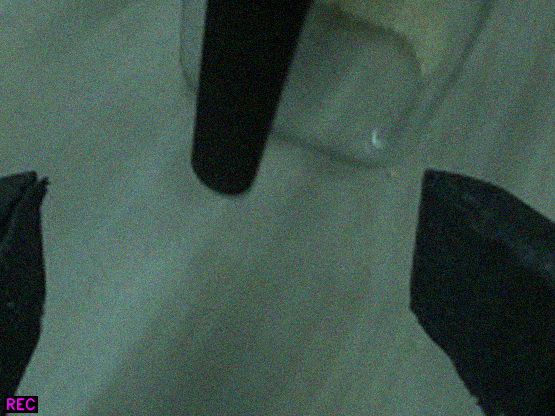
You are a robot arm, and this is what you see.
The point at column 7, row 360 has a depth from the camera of 7.7 cm.
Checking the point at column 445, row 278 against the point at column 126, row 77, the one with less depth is the point at column 445, row 278.
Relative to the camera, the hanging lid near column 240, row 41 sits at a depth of 11.3 cm.
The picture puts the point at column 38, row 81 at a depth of 17.6 cm.
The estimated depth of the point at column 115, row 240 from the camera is 15.3 cm.
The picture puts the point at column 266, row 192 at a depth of 16.8 cm.
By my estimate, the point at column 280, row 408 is 13.8 cm from the camera.
